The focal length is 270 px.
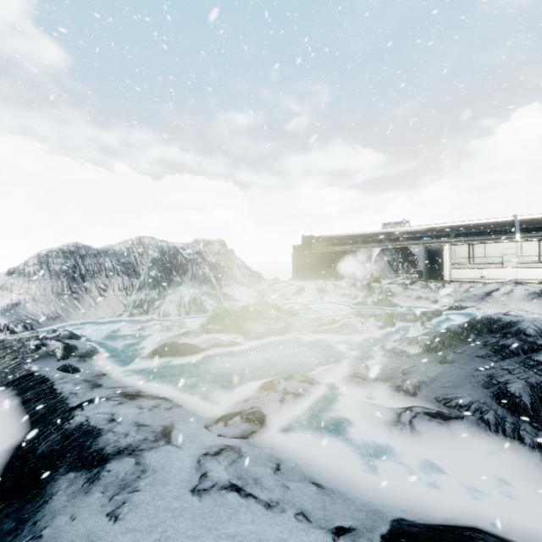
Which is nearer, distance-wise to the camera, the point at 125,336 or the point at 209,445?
the point at 209,445

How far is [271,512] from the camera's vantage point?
10.7ft

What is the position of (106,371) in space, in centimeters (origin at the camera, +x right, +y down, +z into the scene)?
(-515, 314, 847)

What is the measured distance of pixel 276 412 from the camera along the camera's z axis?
5.88m

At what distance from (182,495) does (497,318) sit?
851 cm

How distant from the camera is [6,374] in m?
8.09

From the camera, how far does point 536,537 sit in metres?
3.20

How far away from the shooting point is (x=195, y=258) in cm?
2377

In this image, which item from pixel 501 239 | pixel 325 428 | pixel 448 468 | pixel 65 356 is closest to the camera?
pixel 448 468

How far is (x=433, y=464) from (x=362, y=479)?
1.35 meters

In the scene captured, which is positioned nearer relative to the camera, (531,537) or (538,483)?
(531,537)

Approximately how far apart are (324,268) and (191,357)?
1942 centimetres

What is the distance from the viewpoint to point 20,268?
57.9 feet

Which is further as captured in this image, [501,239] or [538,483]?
[501,239]

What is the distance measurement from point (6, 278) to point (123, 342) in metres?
11.5

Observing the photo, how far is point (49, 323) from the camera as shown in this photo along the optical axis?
15461 millimetres

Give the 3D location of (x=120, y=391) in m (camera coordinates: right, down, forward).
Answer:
(-3.73, 3.00, 6.73)

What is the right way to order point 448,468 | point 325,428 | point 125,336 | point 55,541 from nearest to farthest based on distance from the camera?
point 55,541 < point 448,468 < point 325,428 < point 125,336

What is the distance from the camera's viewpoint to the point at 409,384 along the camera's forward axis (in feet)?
21.2

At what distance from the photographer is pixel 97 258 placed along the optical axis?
21312 millimetres

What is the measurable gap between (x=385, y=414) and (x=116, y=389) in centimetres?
640

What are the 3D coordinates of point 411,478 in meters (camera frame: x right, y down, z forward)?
(2.18, 3.24, 4.22)

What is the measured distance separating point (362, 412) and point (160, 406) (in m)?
4.36
